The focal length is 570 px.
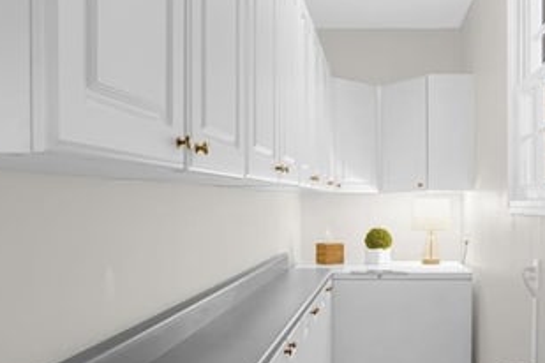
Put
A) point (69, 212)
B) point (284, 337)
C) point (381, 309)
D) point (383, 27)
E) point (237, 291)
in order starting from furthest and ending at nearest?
point (383, 27)
point (381, 309)
point (237, 291)
point (284, 337)
point (69, 212)

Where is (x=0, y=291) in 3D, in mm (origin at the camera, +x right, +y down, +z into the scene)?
(-477, 200, 1123)

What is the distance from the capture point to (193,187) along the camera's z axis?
2154 mm

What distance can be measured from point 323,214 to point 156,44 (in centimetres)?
348

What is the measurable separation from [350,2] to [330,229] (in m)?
1.67

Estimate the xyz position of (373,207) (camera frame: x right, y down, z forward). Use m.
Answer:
(0.78, 0.20, 4.34)

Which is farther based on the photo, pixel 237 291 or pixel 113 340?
pixel 237 291

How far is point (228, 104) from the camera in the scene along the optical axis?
1461 millimetres

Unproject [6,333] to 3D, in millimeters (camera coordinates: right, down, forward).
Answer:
(-471, 278, 1127)

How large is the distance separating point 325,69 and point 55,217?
2.50 meters

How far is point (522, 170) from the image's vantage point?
2574mm

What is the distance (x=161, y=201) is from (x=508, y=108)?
173cm

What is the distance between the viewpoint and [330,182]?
11.6 ft

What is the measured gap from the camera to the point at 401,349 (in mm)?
3484

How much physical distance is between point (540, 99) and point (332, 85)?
1718 mm

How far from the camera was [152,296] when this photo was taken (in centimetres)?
177

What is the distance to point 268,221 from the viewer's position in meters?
3.39

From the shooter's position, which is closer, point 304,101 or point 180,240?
point 180,240

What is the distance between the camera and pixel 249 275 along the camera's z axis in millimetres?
2756

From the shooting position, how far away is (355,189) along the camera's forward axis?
3981mm

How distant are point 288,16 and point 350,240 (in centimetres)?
237

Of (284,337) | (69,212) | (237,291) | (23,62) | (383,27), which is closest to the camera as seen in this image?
(23,62)
